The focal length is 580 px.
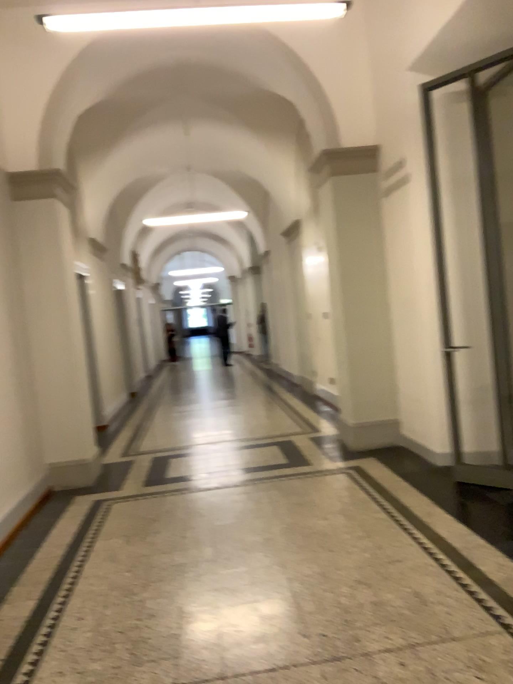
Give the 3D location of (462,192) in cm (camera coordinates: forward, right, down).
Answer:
(469, 167, -120)

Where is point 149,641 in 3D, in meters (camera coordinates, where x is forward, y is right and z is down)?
(2.67, -0.50, 1.40)

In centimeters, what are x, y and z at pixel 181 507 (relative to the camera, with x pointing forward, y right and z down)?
(460, -61, 134)

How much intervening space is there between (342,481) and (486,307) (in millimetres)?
1859

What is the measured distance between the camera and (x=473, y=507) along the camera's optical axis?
394cm

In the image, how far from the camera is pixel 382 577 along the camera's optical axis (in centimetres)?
307

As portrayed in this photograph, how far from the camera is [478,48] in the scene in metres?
4.03

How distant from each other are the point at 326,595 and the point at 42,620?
147cm

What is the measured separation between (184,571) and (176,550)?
1.15 ft

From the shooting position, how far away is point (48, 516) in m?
4.63

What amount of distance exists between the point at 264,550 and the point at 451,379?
6.87ft

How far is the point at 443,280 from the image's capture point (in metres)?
4.53

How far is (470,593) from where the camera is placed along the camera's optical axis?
283 cm

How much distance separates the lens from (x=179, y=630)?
274 centimetres

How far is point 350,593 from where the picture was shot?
2.93 meters

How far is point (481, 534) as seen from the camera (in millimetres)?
3500
